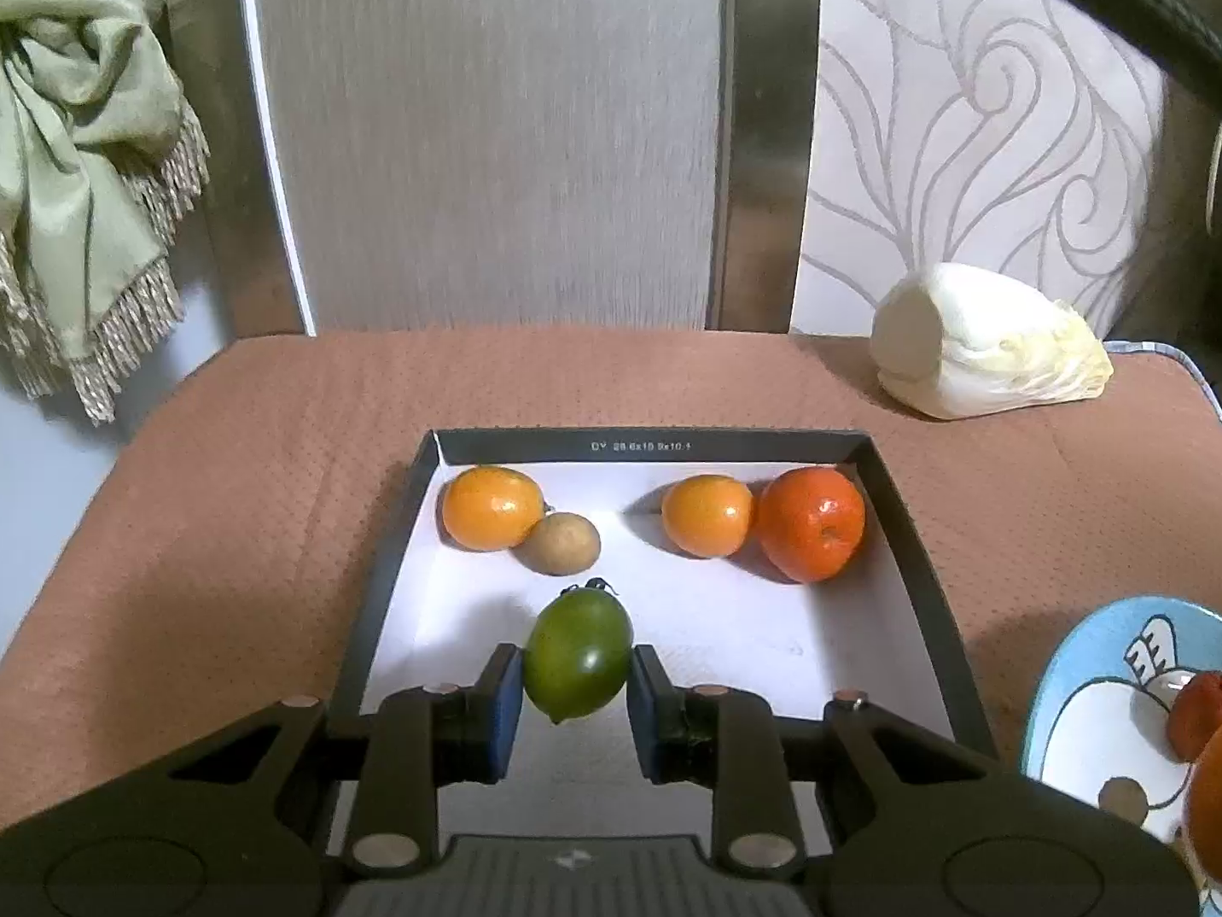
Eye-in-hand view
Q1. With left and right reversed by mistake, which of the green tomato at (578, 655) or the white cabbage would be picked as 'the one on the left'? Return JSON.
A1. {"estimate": "the white cabbage"}

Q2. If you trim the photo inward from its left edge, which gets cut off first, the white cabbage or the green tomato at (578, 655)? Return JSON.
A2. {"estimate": "the green tomato"}

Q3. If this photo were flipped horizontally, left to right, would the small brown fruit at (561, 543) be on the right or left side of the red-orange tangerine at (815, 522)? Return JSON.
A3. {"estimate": "right"}

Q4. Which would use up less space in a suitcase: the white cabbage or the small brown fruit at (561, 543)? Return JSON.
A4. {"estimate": "the small brown fruit"}

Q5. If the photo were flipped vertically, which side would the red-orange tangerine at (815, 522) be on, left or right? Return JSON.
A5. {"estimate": "right"}

